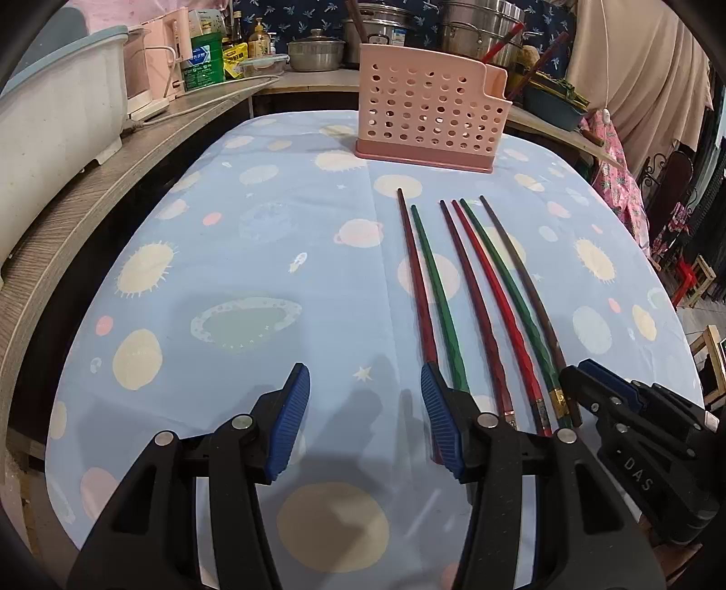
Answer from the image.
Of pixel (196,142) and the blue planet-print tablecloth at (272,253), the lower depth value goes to the blue planet-print tablecloth at (272,253).
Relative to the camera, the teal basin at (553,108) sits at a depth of 0.54 meters.
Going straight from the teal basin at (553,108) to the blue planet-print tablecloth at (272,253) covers 0.88 meters.
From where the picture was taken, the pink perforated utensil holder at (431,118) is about 0.27 meters away.
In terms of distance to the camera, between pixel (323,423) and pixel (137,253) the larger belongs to pixel (137,253).
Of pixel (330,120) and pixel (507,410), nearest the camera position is pixel (507,410).
